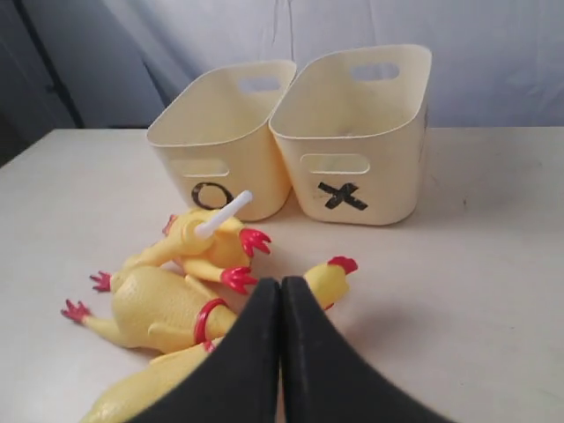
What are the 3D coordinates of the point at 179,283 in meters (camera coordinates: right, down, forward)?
(-0.109, 0.096, 0.470)

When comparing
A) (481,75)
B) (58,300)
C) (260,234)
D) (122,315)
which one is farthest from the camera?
(481,75)

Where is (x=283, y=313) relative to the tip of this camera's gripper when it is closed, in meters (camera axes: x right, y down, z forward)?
(0.001, -0.005, -0.023)

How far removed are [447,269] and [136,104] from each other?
1.224m

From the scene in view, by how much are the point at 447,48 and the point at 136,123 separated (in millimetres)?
1108

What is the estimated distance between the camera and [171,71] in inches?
47.23

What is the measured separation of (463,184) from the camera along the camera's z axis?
1.866 ft

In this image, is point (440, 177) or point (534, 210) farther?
point (440, 177)

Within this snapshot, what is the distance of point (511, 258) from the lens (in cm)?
46.2

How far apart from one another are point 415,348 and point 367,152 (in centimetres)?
20.0

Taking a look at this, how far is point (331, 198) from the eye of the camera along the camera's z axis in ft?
1.756

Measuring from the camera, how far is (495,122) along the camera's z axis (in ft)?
2.563

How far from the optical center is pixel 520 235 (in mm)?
483

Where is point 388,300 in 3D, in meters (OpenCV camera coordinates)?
(0.113, 0.111, 0.458)

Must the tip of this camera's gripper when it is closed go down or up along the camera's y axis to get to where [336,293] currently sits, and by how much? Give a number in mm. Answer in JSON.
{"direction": "down", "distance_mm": 63}

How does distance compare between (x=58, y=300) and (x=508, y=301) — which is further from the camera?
(x=58, y=300)

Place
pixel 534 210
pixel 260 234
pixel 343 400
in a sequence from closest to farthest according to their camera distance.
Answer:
pixel 343 400, pixel 260 234, pixel 534 210

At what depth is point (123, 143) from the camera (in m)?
0.924

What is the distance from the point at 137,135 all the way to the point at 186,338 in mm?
611

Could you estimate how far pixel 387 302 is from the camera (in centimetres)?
45.6

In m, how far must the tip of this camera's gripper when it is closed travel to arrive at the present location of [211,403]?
0.058

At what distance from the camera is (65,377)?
0.483m

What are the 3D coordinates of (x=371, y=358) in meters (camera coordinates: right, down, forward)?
(0.086, 0.155, 0.413)

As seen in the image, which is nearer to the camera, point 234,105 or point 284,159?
point 284,159

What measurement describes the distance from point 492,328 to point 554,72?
481 millimetres

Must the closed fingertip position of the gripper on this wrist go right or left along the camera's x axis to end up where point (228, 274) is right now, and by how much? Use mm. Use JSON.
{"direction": "left", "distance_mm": 50}

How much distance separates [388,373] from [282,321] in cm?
34.7
